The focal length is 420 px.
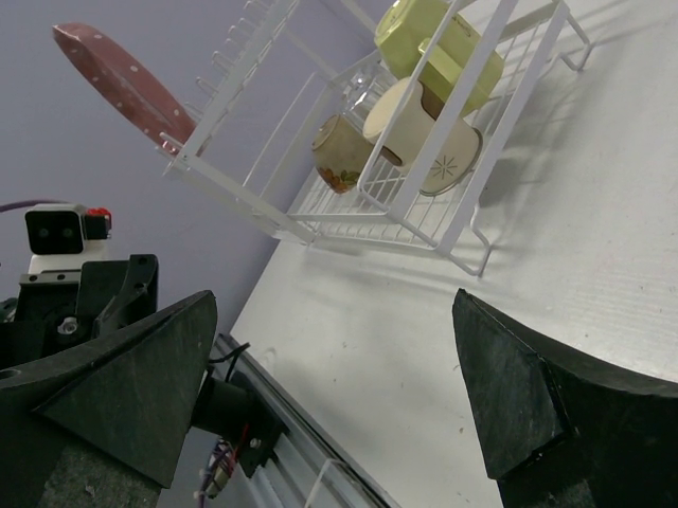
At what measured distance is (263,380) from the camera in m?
0.56

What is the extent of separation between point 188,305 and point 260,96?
30.85 inches

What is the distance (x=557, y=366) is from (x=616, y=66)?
0.38 meters

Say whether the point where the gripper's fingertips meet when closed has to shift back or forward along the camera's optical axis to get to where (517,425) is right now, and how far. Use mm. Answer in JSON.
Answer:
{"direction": "back", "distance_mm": 56}

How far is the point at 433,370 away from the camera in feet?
1.12

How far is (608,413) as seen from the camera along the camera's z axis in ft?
0.20

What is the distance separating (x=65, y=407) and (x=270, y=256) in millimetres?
794

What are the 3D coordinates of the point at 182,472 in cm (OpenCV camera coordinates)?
(-25.4, 34.1, 63.7)

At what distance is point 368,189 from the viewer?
0.56 m

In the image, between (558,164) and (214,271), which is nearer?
(558,164)

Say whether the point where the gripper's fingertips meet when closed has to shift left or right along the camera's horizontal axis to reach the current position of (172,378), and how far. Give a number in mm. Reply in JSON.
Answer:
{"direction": "left", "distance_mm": 43}

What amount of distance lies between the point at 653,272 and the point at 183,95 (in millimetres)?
768

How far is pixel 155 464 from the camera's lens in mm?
106

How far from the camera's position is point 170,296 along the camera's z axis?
0.77 m

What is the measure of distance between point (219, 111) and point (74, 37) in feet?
0.48

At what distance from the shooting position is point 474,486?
266 mm

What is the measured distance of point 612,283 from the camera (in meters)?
0.26

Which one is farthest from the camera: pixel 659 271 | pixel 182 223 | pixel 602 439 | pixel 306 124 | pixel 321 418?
pixel 182 223

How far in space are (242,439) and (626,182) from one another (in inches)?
18.99

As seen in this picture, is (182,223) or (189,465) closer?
(189,465)

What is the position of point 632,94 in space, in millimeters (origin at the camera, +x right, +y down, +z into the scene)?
(225, -124, 324)

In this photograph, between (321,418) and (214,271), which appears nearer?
(321,418)

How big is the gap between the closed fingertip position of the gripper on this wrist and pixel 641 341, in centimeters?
19.3

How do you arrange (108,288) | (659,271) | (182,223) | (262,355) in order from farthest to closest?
(182,223) → (262,355) → (108,288) → (659,271)

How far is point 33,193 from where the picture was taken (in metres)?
0.66

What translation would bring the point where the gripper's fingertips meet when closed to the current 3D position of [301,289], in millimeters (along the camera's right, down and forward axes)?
(-65, 39, 485)

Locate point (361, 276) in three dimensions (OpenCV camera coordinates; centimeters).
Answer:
(1.8, 3.0, 51.1)
